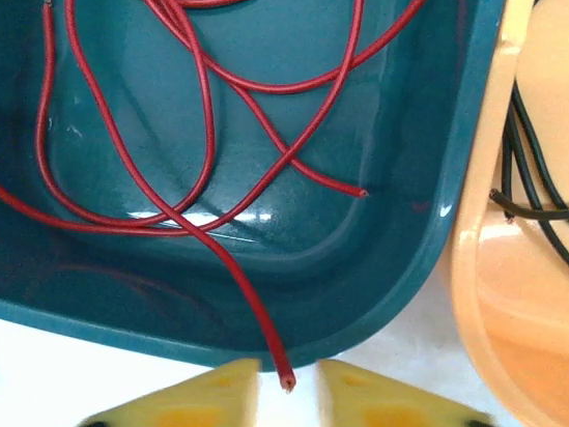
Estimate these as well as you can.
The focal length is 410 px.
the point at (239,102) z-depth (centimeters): 16.0
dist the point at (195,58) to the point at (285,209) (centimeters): 6.6
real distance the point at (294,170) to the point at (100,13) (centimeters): 10.0
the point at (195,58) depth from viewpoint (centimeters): 15.4
